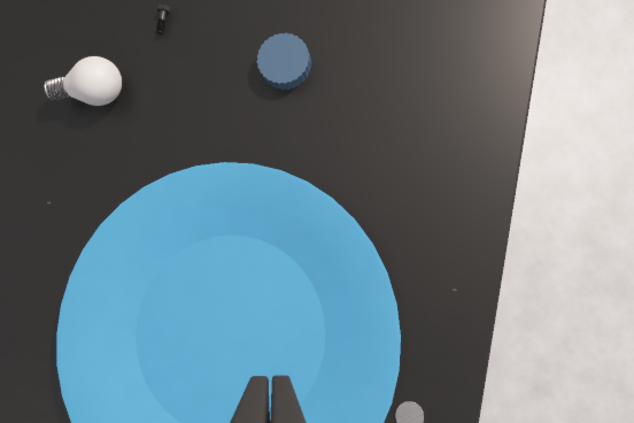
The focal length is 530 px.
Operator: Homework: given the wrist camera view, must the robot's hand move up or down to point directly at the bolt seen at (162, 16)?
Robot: up
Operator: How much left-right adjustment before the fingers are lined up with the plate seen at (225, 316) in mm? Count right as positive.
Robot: -47
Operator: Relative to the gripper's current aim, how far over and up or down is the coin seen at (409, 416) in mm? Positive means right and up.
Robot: 82, -212
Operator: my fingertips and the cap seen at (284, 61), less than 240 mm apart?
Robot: no
